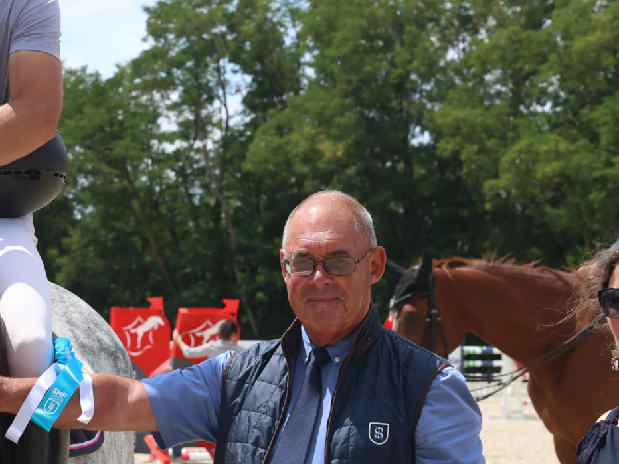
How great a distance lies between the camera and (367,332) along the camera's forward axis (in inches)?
122

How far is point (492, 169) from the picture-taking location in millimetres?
42411

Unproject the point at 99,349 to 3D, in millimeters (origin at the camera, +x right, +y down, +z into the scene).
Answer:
(-696, 391, 4344)

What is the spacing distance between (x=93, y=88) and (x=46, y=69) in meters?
46.1

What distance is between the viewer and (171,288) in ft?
153

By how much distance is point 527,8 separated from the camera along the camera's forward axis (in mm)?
47341

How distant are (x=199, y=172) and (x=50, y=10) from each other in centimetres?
4418

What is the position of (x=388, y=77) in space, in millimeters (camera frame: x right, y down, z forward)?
(2559, -5154, 45300)

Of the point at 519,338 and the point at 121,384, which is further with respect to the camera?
the point at 519,338

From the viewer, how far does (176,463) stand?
18.9m

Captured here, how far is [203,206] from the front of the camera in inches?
1869

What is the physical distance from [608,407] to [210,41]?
3981cm

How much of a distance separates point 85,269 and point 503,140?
49.7 feet

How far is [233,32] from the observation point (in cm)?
4725

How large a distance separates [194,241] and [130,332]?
24281mm

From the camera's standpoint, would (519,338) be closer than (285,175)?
Yes

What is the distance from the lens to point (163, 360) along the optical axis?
21.2 m

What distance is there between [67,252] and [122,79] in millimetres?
6636

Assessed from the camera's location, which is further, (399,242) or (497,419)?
(399,242)

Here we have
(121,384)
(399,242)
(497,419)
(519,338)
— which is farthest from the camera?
(399,242)

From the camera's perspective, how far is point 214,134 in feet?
158

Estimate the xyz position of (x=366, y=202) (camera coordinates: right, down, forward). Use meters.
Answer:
(1.76, -0.90, 42.15)

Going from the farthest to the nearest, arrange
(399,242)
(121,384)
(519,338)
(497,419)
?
(399,242)
(497,419)
(519,338)
(121,384)
